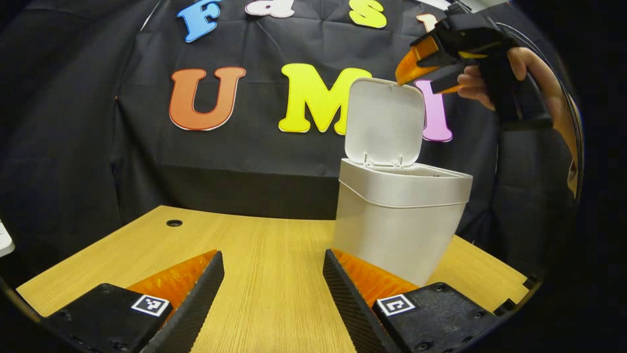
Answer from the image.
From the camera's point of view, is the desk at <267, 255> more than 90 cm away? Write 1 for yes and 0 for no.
0

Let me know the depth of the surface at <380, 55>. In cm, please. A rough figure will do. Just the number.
78

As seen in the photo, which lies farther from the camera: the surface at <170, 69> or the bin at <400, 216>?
surface at <170, 69>

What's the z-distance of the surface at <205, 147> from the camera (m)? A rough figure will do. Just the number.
0.68

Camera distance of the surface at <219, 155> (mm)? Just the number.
692

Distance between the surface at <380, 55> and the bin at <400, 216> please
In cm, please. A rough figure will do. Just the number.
86

